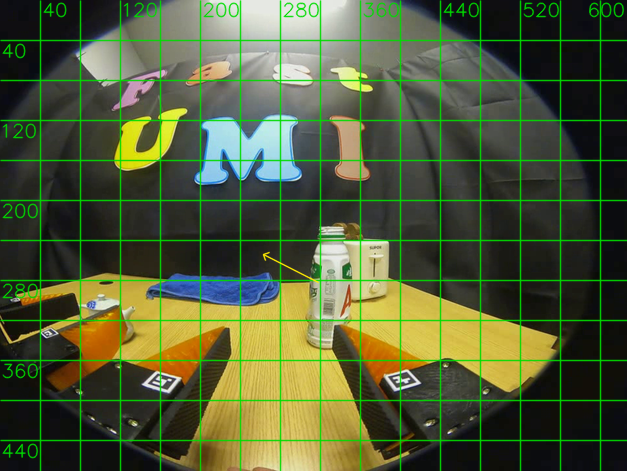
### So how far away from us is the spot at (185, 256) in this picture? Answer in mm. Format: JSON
{"answer_mm": 585}

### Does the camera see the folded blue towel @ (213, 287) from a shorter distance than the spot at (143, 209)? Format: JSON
{"answer": true}

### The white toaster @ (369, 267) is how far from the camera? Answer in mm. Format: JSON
{"answer_mm": 480}

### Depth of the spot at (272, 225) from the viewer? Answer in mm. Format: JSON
{"answer_mm": 648}

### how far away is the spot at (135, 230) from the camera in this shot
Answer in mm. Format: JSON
{"answer_mm": 529}

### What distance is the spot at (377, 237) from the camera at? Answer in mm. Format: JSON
{"answer_mm": 755}

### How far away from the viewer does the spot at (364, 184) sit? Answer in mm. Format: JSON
{"answer_mm": 741}

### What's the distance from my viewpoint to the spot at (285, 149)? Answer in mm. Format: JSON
{"answer_mm": 654}

